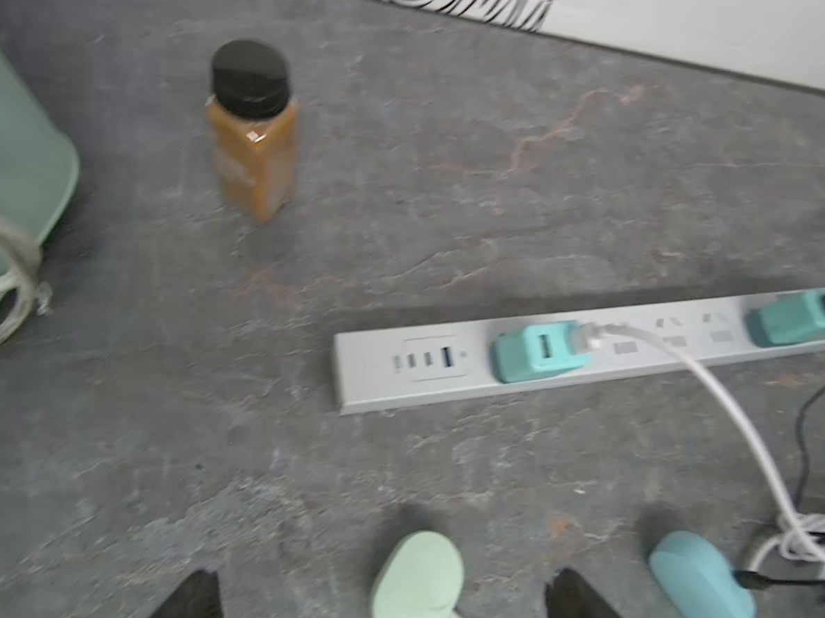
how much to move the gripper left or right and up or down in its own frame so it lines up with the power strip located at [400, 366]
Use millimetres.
The sideways and vertical offset from the gripper's axis to the power strip located at [400, 366] is 13 mm to the right and 68 mm down.
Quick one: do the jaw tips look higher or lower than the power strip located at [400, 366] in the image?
In the image, the jaw tips appear lower than the power strip located at [400, 366].
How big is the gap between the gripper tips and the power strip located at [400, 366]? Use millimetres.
I'd put it at 197 mm.
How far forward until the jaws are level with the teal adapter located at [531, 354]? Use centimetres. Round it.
Roughly 16 cm.
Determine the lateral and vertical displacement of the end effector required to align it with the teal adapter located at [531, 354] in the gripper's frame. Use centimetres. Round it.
Move the gripper 8 cm to the right and 5 cm down.
